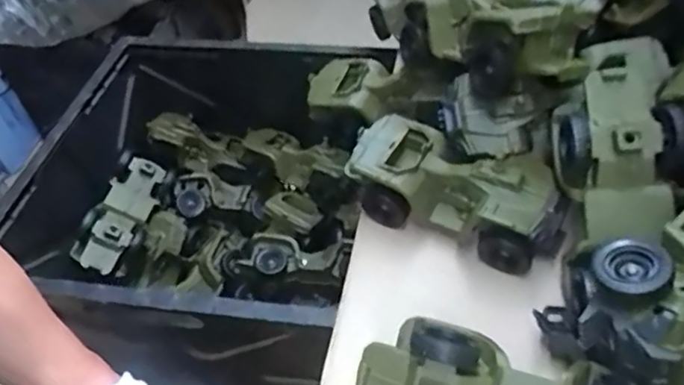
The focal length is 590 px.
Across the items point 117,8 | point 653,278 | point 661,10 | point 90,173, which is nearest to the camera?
point 653,278

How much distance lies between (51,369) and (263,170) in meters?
0.519

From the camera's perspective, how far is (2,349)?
1.299ft

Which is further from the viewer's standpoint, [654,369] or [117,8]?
[117,8]

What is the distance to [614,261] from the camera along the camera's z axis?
362mm

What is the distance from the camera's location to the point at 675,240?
1.152 feet

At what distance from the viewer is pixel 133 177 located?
842 millimetres

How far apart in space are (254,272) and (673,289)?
0.578 metres

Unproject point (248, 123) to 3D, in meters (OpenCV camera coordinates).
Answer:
(-0.146, -0.108, 0.929)

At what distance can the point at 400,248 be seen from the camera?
0.549 metres

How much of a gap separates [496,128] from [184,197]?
523 mm

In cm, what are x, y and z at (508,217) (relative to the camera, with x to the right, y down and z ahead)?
(13.1, 2.0, 46.7)

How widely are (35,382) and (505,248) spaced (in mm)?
365

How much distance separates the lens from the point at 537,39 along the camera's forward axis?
0.436m

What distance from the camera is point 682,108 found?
1.412ft

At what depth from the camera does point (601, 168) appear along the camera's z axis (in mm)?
432

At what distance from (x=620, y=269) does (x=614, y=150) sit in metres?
0.107

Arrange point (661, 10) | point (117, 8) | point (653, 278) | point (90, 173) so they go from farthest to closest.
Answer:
point (117, 8) > point (90, 173) > point (661, 10) > point (653, 278)

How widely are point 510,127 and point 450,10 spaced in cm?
12.0

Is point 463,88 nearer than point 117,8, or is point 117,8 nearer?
point 463,88

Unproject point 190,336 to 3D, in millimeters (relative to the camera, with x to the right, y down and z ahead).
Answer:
(-164, 156, 644)

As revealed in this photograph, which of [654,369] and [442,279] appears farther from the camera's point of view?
[442,279]

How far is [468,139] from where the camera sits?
0.518 metres
